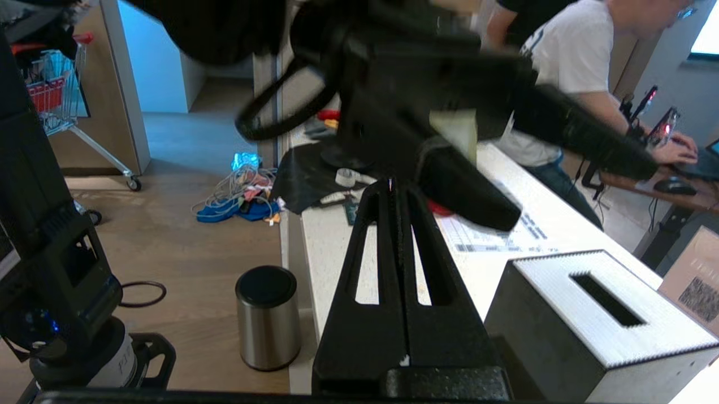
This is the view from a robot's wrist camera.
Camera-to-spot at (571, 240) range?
0.709 m
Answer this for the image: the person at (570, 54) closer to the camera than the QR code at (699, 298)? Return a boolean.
False
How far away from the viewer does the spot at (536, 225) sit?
0.750 m
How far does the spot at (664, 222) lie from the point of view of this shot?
1.236 m
